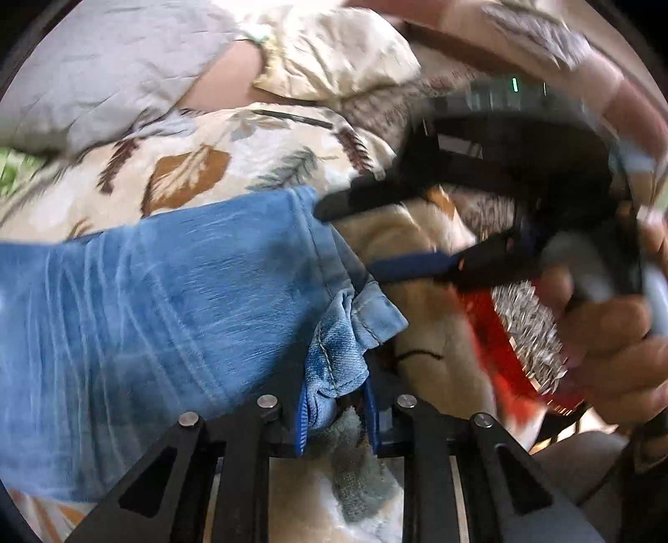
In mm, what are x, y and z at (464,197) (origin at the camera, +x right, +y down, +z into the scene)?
(199, -136, 334)

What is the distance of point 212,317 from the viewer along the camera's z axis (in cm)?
12.4

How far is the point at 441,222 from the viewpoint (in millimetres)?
263

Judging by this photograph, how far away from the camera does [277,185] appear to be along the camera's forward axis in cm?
25.6

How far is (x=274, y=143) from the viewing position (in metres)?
0.316

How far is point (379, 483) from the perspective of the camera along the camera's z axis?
10.1 cm

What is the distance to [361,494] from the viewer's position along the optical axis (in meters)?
0.099

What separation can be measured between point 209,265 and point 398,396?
117 millimetres

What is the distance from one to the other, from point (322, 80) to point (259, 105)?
146 mm

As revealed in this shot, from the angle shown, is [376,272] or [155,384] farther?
[376,272]

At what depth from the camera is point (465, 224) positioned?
0.333 meters

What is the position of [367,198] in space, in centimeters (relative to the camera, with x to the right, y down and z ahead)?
(1.6, -4.0, 11.0)

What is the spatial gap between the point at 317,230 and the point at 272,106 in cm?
44.3

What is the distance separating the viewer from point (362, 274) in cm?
16.5

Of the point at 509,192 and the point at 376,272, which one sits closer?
the point at 509,192

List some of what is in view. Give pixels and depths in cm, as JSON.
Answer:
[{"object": "pants", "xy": [167, 284], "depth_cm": 11.9}]

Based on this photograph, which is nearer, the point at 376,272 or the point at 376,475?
the point at 376,475

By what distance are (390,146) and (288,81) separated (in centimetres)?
26.6
